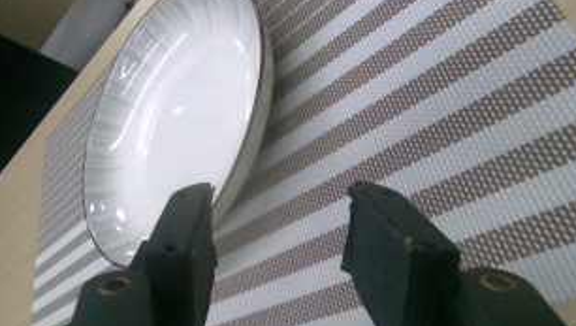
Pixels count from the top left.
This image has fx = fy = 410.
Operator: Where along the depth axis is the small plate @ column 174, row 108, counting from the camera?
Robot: 28.7 cm
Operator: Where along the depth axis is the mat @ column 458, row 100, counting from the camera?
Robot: 16.4 cm
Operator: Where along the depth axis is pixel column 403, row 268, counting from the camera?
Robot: 7.2 cm
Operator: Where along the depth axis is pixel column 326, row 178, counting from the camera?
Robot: 19.2 cm
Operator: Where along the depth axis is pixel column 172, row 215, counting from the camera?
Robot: 8.6 cm
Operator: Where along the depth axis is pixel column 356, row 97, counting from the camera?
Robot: 19.4 cm
